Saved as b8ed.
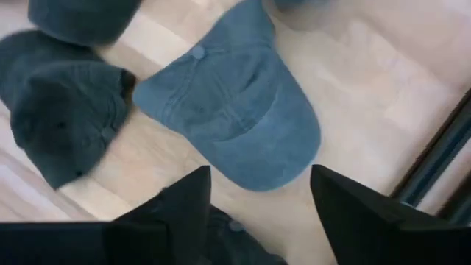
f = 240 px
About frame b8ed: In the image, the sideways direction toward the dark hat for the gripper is left.
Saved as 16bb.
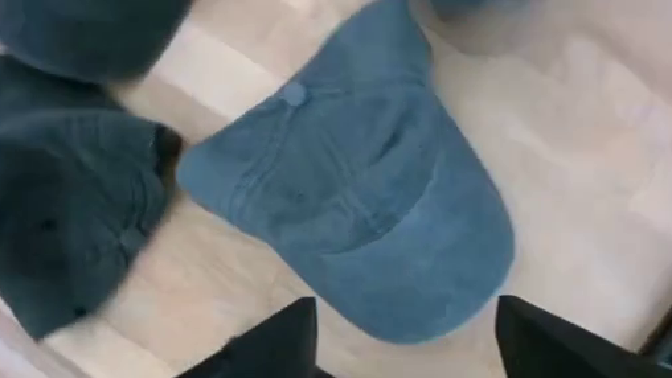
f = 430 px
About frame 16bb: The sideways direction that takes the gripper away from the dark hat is right.
